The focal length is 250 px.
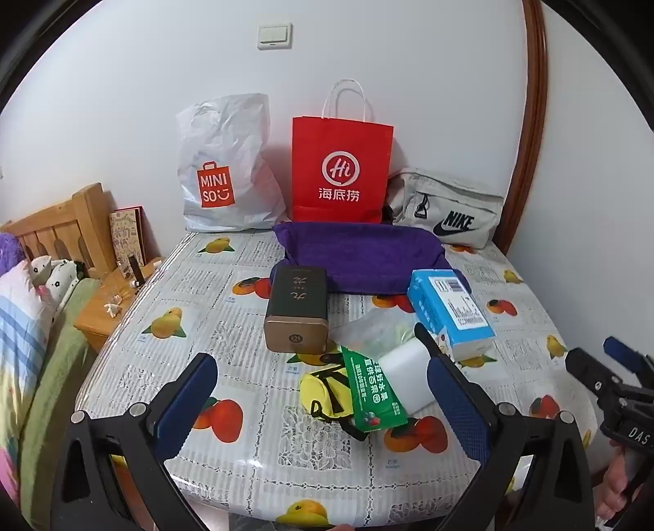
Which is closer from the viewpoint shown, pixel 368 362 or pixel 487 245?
pixel 368 362

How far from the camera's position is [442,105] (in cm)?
51.7

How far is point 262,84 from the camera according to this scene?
493mm

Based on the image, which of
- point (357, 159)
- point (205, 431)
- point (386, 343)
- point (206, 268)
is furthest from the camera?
point (357, 159)

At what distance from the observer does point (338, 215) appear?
60.9cm

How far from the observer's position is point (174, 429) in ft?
0.205

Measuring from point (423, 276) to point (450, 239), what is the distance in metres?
0.294

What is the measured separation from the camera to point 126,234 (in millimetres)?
686

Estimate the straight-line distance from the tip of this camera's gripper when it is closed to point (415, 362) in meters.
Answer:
0.149

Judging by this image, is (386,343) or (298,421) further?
(386,343)

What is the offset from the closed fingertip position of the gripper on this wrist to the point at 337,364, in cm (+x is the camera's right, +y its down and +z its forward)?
(2.0, 7.4, 19.3)

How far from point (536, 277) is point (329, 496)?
2.715 ft

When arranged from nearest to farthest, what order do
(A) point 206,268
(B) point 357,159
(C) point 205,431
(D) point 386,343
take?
(C) point 205,431 → (D) point 386,343 → (A) point 206,268 → (B) point 357,159

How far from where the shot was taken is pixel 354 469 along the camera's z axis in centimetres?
21.5

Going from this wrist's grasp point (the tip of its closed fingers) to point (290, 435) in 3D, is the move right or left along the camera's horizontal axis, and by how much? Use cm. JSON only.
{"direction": "left", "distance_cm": 3.6}

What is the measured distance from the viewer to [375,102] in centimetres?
53.0

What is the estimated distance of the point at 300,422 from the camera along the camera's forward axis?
0.842 feet

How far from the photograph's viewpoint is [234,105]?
1.249ft

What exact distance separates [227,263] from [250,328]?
18.2 cm

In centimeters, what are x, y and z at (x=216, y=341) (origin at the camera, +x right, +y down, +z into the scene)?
(-15.5, 8.4, 33.5)

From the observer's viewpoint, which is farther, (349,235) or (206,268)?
(349,235)

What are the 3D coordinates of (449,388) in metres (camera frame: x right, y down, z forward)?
(0.048, 0.040, 0.081)

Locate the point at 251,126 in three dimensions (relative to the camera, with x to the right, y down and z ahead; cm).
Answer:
(-14.6, -32.1, 42.3)

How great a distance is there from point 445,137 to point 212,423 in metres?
0.834

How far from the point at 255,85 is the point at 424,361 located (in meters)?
0.714

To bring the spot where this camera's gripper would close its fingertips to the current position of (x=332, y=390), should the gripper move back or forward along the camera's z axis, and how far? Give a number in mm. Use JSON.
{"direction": "forward", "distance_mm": 150}

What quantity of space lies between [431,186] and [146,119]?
2.804ft
